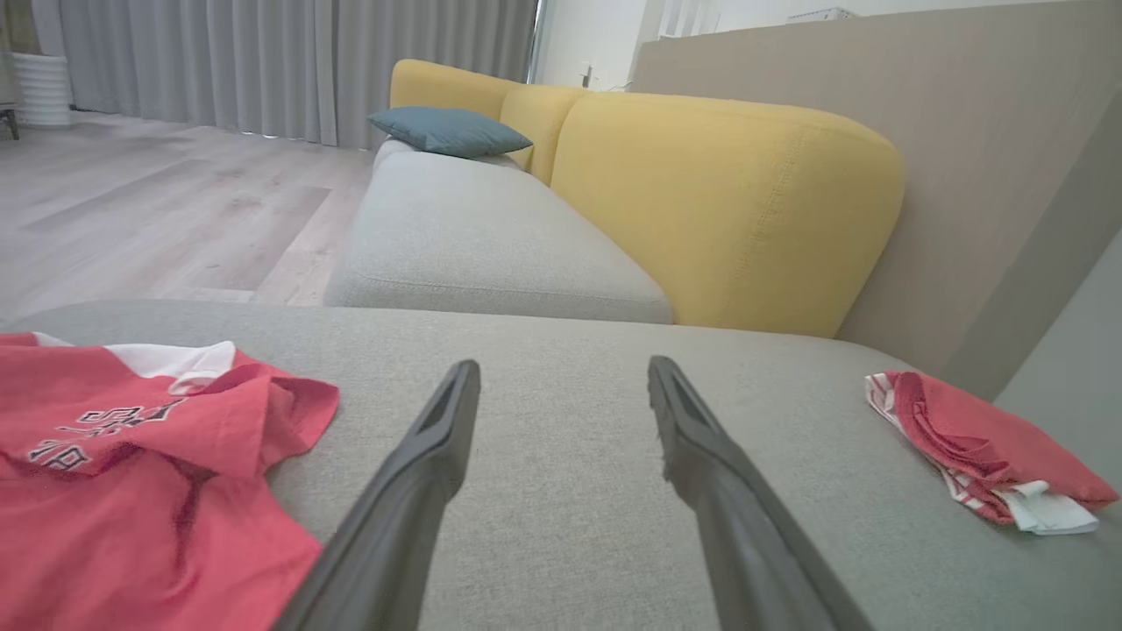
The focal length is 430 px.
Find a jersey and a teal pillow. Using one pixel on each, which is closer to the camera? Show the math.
Jersey: pixel (131, 473), depth ≈ 18.0 cm
Teal pillow: pixel (449, 130), depth ≈ 155.7 cm
Compare the depths: 18.0 < 155.7
Closer to the camera: jersey
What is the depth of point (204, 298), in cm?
103.4
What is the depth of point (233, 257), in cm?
125.9
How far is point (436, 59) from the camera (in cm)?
315.0
